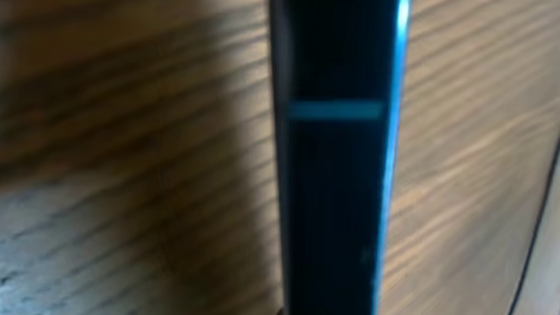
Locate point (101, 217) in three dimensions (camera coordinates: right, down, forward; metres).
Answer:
(-0.043, 0.015, 0.114)

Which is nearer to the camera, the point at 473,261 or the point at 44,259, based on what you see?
the point at 44,259

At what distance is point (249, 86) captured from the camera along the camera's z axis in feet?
0.437

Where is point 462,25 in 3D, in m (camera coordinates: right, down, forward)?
(0.085, -0.061, 0.201)

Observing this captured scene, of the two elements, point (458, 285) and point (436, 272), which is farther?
point (458, 285)

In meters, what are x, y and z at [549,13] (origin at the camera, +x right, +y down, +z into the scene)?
(0.169, -0.091, 0.266)

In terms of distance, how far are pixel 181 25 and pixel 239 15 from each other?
17 millimetres

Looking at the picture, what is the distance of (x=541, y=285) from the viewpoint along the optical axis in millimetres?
439

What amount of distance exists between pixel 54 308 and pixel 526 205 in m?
0.332

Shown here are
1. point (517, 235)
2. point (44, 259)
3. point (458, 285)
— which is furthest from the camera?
point (517, 235)

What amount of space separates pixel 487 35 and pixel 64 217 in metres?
0.206

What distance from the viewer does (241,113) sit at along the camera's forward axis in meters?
0.133

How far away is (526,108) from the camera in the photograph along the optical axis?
281 millimetres

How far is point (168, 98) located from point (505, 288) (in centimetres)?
34.3

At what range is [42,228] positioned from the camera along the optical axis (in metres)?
0.106

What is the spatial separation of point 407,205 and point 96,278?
0.465 ft

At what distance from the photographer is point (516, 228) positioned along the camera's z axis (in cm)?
33.3

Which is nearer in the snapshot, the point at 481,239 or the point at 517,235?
the point at 481,239

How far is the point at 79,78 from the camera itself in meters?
0.103

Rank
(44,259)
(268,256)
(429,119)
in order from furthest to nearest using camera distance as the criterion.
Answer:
(429,119)
(268,256)
(44,259)

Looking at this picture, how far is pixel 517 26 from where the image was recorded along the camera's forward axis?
241mm

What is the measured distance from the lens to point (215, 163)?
0.432ft
